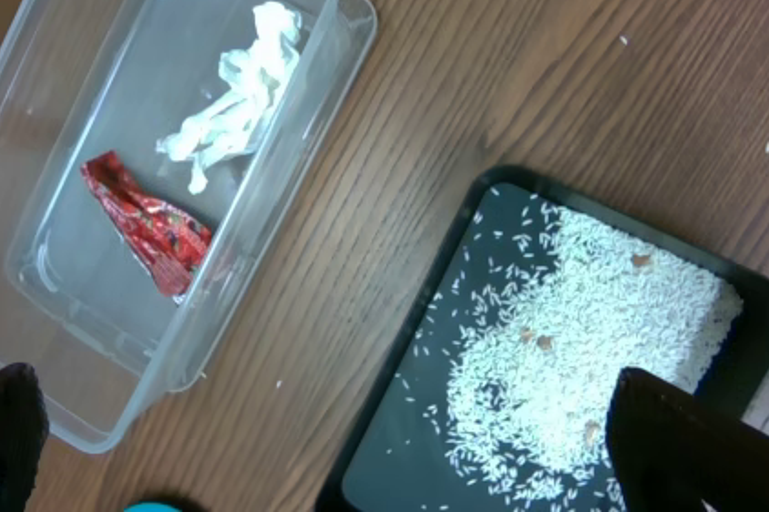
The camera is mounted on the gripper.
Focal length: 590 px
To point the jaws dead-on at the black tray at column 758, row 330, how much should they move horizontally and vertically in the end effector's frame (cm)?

25.3 cm to the right, 15.0 cm down

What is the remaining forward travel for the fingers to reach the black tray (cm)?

Approx. 20.5 cm

